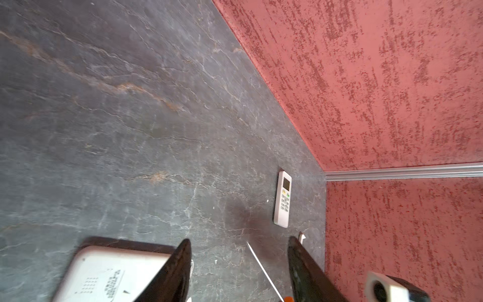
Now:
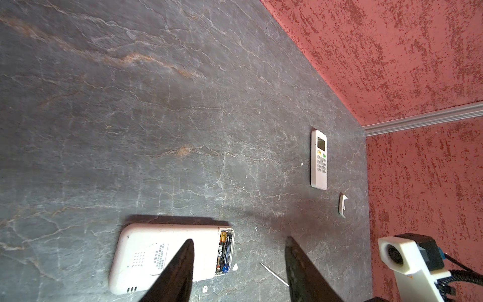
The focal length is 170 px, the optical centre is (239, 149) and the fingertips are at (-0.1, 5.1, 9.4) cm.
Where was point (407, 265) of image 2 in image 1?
out of view
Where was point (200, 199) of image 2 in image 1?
[165, 226]
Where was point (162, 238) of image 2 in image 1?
[119, 264]
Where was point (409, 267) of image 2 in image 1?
out of view
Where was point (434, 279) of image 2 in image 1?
out of view
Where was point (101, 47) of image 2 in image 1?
[98, 74]
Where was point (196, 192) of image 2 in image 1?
[162, 219]
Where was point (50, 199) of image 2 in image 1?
[7, 212]
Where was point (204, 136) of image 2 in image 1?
[179, 165]
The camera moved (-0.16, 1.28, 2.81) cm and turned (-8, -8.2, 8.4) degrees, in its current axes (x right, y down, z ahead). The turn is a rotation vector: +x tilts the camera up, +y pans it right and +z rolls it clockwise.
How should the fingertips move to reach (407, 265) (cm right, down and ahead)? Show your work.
In image 1: out of view, so can't triangulate
Depth by eye: about 18.3 cm
Right of the camera: about 18.2 cm
Down from the camera: about 11.6 cm
From the fingertips = (right, down, depth) - fingertips = (18.2, 11.6, 18.3) - (-0.1, 5.1, 9.4) = (18.3, 6.5, 8.9) cm
Between the fingers? no
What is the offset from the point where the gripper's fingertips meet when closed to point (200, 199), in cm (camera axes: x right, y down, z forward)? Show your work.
In image 1: (165, 226)
Lens distortion: small
With the camera's turn undone = (165, 226) rotated by (8, 8.2, -8.4) degrees = (204, 203)
Shift in x = 204 - 200 = 4 px, too small to triangulate
Depth by eye: about 22.2 cm
Right of the camera: about -5.1 cm
Down from the camera: about 6.0 cm
From the fingertips = (right, down, depth) - fingertips = (-5.1, 6.0, 22.2) - (-0.1, 5.1, 9.4) = (-5.0, 0.9, 12.8) cm
Between the fingers? no
